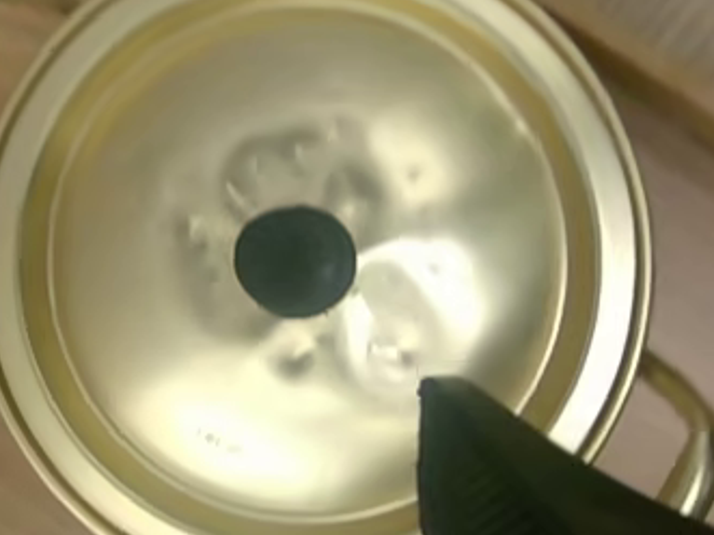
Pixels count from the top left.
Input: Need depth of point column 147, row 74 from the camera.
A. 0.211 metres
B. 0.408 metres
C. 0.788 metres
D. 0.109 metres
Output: A
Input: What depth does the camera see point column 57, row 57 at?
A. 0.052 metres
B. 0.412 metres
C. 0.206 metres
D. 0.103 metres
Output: C
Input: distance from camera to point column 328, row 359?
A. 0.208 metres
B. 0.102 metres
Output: A
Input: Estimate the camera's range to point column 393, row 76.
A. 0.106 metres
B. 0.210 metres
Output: B
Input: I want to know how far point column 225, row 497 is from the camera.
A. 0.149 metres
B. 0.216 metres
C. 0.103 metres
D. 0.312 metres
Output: B
